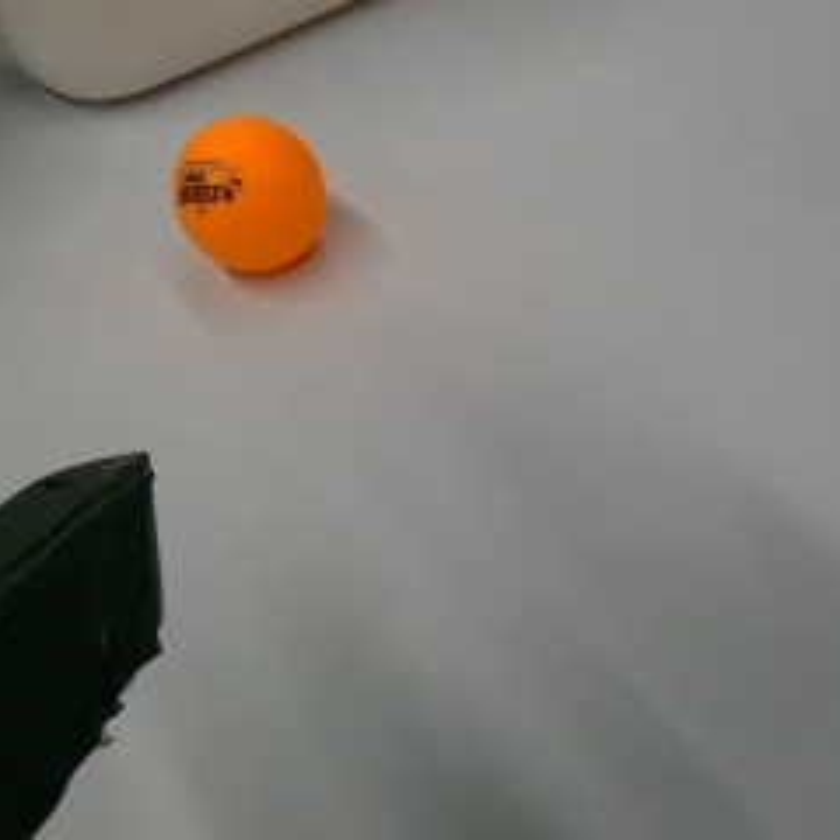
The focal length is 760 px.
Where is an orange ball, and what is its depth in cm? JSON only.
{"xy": [246, 173], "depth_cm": 18.7}
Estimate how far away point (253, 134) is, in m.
0.193
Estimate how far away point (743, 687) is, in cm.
13.4
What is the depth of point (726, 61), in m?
0.264
